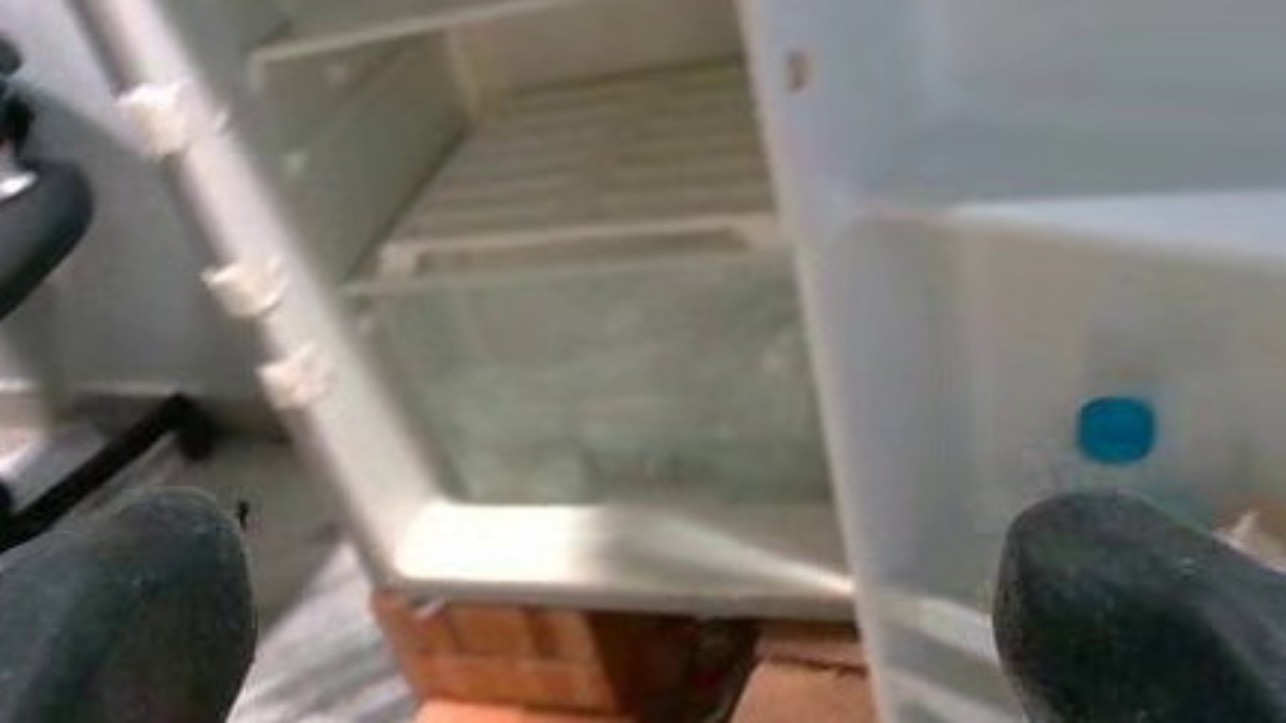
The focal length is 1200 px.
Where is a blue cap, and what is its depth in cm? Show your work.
Location: (1118, 428)
Edge pixels: (1080, 431), (1157, 431)
Size in pixels = 1157 - 1080 = 77 px
Physical size ~ 3.1 cm
Depth = focal length * physical size / size in pixels = 1200 * 3.1 / 77 = 48.3 cm
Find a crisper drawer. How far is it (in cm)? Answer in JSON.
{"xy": [602, 368], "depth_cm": 87.5}
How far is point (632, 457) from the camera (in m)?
0.926
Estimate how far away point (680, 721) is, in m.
1.075
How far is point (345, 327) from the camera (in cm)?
90.0
